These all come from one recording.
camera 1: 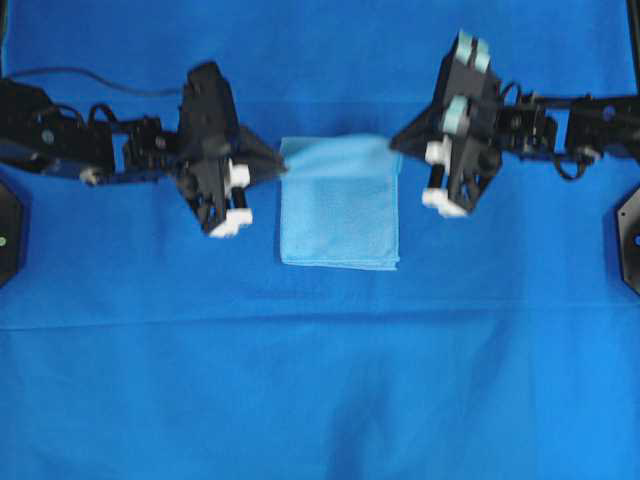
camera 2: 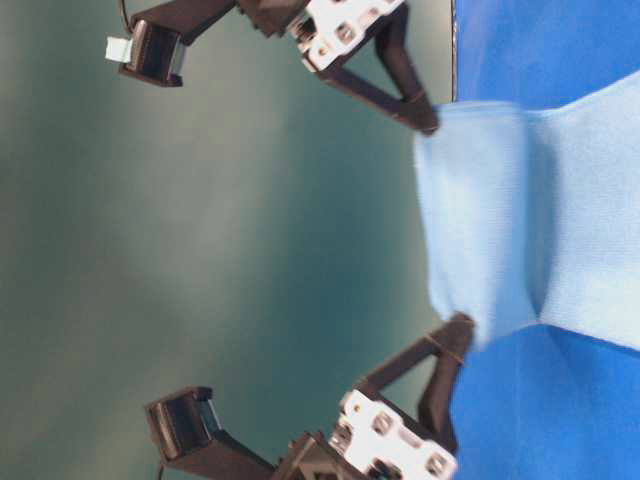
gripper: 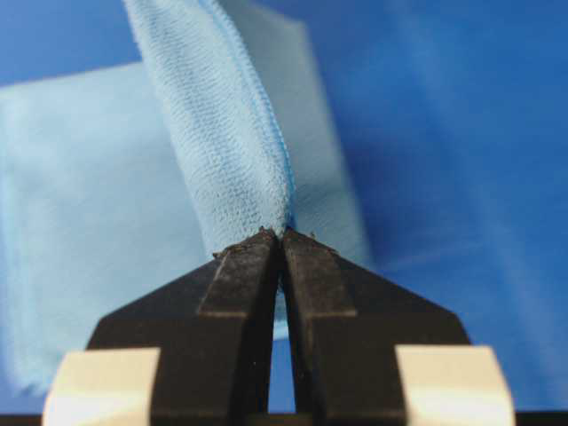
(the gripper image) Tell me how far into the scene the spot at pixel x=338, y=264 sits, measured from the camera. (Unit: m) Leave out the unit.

0.117

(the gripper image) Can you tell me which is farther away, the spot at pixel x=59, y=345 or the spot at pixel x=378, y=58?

spot at pixel x=378, y=58

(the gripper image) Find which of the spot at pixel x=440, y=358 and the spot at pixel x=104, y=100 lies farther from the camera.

spot at pixel x=104, y=100

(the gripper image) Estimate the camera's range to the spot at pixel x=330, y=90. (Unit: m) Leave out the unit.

0.308

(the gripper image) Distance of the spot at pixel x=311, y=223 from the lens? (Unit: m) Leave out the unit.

0.280

